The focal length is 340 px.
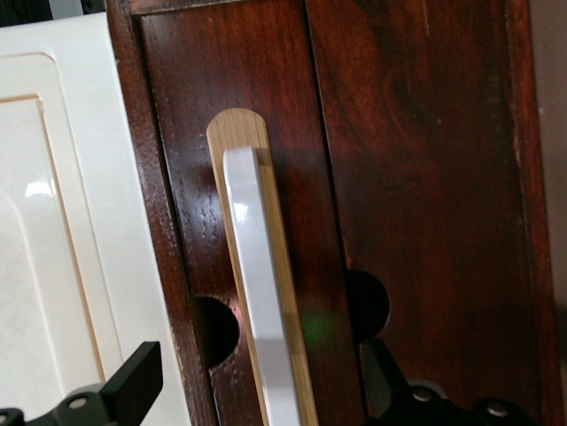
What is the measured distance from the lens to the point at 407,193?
173 mm

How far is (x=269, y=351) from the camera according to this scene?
149 millimetres

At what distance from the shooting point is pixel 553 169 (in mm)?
168

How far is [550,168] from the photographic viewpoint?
0.554ft

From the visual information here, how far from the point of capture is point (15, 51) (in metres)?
0.16

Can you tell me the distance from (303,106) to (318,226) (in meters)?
0.06

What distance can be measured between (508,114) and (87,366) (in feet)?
0.83

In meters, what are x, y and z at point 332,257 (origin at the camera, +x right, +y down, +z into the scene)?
(0.024, 0.020, 0.175)

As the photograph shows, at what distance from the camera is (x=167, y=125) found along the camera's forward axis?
16.7 centimetres

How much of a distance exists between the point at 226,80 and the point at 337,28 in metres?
0.06

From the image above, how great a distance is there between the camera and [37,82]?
16.4cm

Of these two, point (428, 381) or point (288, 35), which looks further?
point (428, 381)

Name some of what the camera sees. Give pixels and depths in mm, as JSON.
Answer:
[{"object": "handle", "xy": [253, 266], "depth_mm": 144}, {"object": "white panel", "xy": [62, 223], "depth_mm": 173}]

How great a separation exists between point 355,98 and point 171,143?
0.09 metres

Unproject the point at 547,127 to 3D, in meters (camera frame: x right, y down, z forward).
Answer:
(0.128, -0.044, 0.166)

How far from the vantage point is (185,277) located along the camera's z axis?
0.582 feet

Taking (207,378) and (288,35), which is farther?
(207,378)
